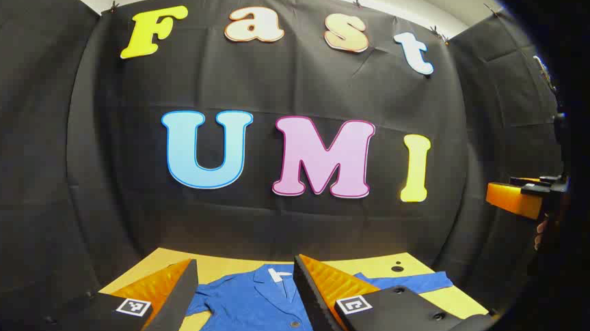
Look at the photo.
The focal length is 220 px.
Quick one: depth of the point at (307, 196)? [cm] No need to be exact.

roughly 79 centimetres

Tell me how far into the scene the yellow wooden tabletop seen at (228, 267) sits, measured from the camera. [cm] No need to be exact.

roughly 73 centimetres

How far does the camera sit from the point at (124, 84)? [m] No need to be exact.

roughly 0.64 metres

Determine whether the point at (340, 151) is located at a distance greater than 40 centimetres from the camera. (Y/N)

Y

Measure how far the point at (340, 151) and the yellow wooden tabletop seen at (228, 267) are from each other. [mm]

roughly 642 millimetres

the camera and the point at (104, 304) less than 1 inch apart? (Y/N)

N

